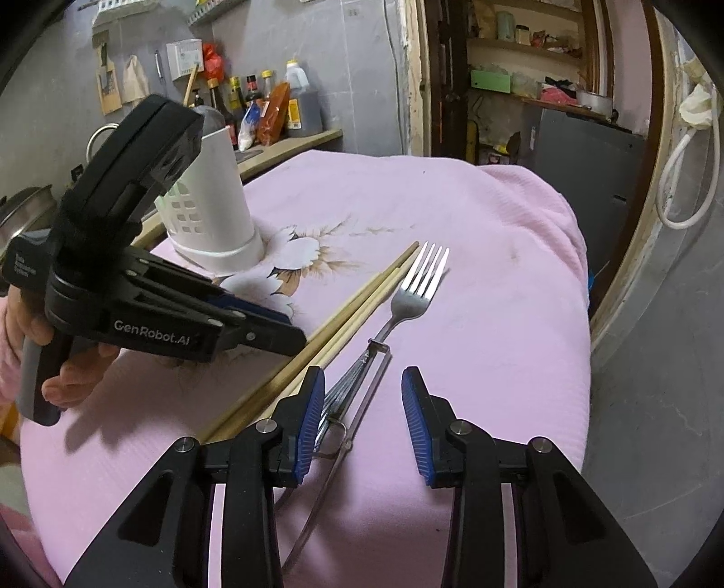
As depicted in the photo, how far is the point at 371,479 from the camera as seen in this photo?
11.0cm

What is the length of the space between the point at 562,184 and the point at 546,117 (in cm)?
26.2

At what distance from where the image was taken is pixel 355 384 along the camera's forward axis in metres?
0.15

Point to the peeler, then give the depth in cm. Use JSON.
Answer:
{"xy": [368, 401], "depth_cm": 14.1}

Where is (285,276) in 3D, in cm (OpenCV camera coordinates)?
(-6.2, -2.2, 22.8)

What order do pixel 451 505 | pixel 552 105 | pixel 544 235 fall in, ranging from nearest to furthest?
pixel 451 505, pixel 544 235, pixel 552 105

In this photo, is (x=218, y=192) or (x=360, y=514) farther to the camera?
(x=218, y=192)

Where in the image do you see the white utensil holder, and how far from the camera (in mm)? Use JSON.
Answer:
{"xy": [208, 199], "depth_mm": 197}

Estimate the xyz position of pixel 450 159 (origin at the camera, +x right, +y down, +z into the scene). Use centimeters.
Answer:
(13.6, -21.3, 36.2)

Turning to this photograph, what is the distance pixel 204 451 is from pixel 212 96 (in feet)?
3.14

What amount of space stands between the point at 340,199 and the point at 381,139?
20.24 inches

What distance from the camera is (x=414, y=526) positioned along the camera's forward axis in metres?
0.09

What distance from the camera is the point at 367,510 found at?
0.10 m

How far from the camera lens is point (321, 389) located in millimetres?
111

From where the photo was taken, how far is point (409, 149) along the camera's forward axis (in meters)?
0.69

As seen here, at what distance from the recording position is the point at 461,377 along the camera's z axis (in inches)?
5.66

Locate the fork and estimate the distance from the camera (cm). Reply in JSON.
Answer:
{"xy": [419, 285], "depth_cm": 20.4}

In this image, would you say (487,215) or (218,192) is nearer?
(218,192)

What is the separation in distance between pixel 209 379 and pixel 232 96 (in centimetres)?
95.4

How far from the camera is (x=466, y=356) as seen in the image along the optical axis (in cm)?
15.4
